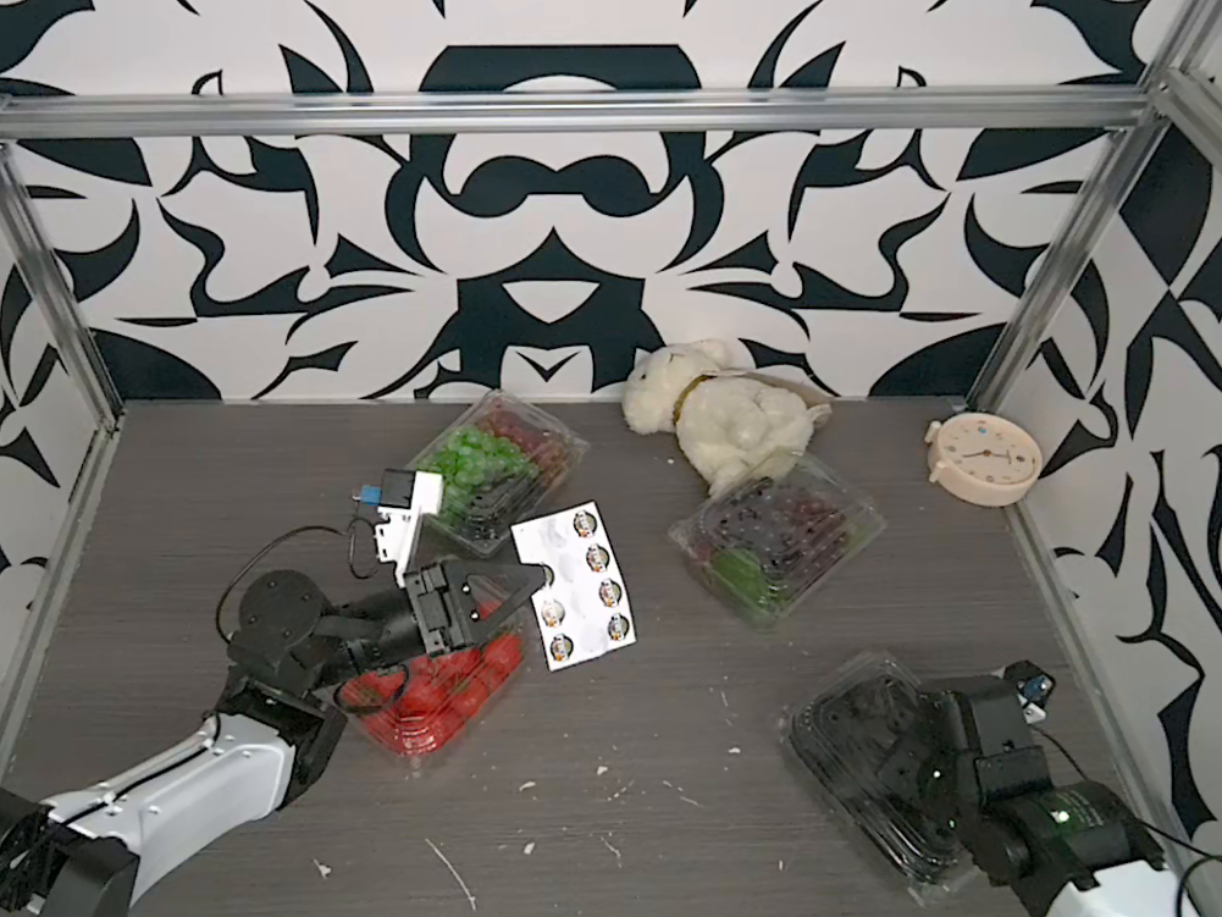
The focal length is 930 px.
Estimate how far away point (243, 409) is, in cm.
124.9
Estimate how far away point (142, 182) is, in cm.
101.4
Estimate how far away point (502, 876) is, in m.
0.855
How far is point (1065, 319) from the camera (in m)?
1.113
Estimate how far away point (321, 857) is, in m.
0.863
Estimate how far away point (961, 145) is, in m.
0.995
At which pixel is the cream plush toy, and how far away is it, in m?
(737, 419), 1.063 m
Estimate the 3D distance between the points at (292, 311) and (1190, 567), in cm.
101.8
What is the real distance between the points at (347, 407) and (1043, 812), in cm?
92.6
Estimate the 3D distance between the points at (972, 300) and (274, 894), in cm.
103.8
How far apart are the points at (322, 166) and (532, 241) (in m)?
0.253
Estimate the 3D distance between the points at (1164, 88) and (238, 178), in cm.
94.9
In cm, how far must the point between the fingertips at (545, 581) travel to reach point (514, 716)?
28.8
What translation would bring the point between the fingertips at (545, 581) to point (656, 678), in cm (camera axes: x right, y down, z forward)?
12.8, 12.6, 26.7
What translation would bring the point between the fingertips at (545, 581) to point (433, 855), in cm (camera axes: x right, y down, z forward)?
-9.8, 26.9, 15.1
